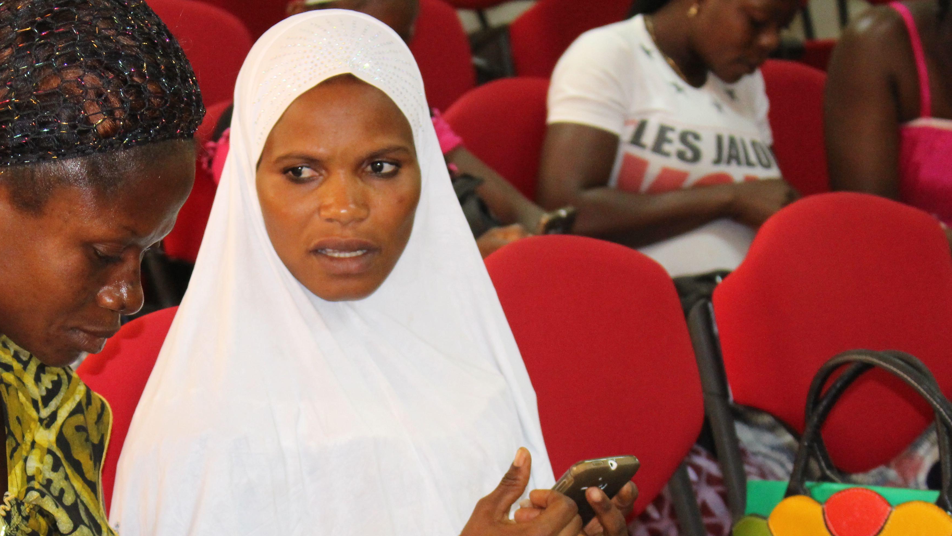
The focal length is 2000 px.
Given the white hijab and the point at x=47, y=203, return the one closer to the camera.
The point at x=47, y=203
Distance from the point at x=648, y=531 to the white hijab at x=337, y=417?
1.9 ft
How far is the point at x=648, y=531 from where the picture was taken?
7.1 ft
